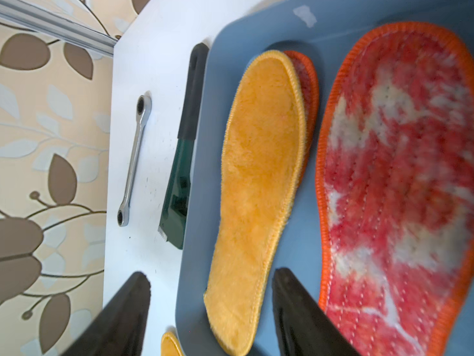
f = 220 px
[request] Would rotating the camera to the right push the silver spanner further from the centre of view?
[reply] Yes.
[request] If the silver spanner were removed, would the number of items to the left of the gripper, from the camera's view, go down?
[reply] Yes.
